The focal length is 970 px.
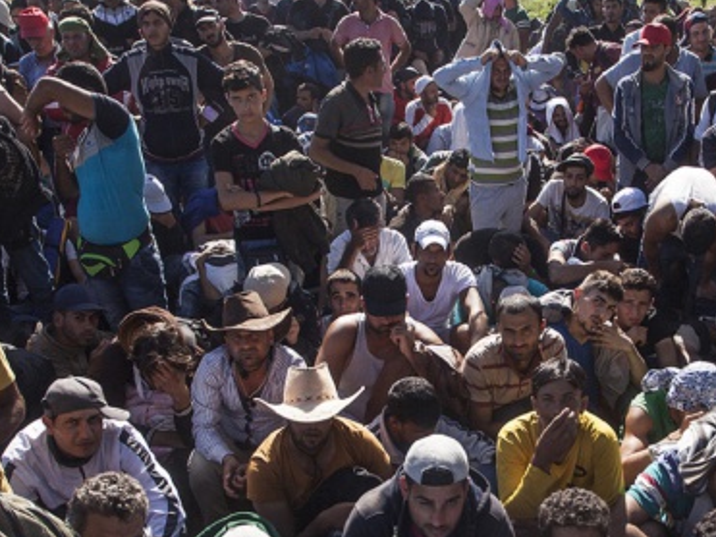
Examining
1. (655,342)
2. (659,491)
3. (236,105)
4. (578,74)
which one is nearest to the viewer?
(659,491)

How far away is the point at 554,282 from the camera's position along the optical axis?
20.7ft

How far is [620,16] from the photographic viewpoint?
12290mm

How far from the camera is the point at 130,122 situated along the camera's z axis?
6109 mm

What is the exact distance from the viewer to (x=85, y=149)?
6.15 m

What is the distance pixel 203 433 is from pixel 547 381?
1679mm

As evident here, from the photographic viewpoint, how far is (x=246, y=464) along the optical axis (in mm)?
4569

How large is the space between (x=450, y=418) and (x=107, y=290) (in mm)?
2412

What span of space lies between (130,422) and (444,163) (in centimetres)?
357

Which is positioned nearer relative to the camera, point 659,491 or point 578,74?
point 659,491

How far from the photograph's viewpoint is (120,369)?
17.1 feet

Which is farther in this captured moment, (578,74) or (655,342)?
(578,74)

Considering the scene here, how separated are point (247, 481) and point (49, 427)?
81cm

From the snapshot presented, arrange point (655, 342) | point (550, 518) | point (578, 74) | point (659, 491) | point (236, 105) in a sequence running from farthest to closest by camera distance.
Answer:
1. point (578, 74)
2. point (236, 105)
3. point (655, 342)
4. point (659, 491)
5. point (550, 518)

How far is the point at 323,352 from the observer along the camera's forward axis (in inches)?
202

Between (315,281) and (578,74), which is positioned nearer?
(315,281)

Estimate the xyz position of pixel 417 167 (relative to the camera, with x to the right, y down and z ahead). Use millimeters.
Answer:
(560, -880, 8837)

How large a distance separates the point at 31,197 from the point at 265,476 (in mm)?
2836

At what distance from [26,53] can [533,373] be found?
27.6ft

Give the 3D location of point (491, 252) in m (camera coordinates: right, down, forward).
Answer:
(0.90, -0.10, 6.53)

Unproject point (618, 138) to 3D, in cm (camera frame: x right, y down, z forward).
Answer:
(206, -102, 761)

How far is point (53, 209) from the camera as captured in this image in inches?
271

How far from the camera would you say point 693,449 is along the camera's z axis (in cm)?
403
